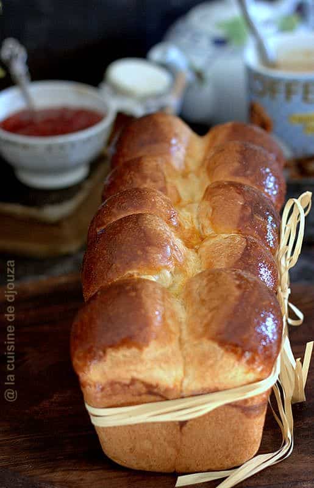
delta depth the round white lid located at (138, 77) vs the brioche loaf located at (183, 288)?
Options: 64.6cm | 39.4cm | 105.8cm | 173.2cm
39.4cm
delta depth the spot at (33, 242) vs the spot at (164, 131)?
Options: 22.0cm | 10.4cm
22.0cm
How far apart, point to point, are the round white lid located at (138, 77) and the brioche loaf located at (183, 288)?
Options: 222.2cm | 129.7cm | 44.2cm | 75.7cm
44.2cm
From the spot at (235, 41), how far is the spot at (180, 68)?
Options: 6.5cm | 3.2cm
6.5cm
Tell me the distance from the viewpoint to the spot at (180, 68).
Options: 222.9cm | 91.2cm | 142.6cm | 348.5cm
91.2cm
